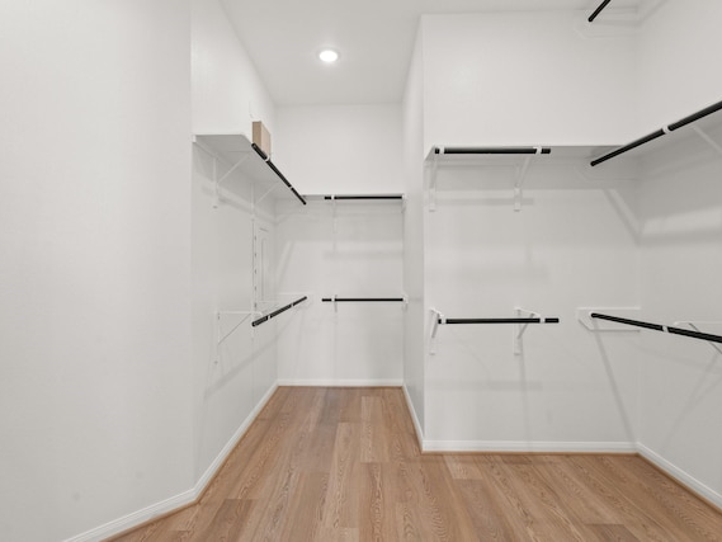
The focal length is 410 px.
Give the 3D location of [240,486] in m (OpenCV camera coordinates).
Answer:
(-0.66, 1.18, 2.20)

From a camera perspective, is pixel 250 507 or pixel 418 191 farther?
pixel 418 191

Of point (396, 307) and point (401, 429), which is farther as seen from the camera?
point (396, 307)

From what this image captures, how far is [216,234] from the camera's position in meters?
2.39

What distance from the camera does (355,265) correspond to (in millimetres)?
4145

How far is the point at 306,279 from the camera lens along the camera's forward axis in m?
4.14

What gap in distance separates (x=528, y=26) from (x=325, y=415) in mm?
3122

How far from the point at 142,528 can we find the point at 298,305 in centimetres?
243

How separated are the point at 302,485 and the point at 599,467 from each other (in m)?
1.75

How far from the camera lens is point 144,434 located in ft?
6.25

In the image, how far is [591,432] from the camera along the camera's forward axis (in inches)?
104

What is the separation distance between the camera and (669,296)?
237 centimetres

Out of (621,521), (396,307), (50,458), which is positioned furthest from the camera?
(396,307)

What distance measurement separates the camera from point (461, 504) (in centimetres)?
206

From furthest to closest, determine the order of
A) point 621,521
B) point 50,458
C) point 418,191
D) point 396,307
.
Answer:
point 396,307, point 418,191, point 621,521, point 50,458

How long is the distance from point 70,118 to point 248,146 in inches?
32.3

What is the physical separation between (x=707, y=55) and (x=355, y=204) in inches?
108

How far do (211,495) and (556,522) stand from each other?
1.71m

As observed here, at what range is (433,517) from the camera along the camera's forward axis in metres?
1.95

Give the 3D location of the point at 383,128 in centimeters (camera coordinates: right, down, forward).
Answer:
(23, -145, 415)

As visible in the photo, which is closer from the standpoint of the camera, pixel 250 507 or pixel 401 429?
pixel 250 507

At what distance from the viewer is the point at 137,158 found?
1862 millimetres

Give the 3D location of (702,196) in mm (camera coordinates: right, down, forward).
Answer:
(1743, -383, 2125)
